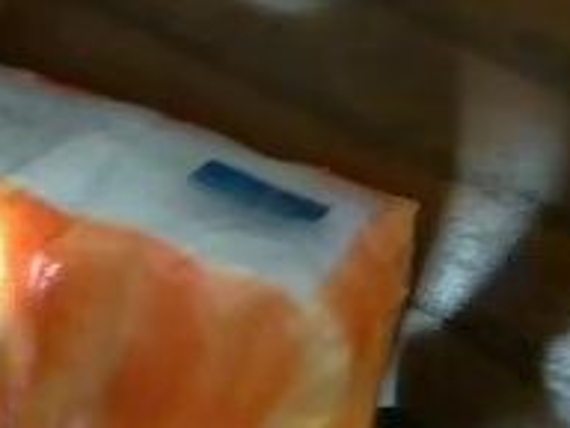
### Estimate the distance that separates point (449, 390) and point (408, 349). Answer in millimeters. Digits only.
5

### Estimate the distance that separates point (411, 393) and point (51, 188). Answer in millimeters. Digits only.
42

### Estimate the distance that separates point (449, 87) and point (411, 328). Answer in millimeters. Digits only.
25

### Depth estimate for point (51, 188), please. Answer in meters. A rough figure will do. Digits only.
0.08

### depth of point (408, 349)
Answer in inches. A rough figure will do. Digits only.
4

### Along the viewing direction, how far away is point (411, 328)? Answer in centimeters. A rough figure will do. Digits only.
10

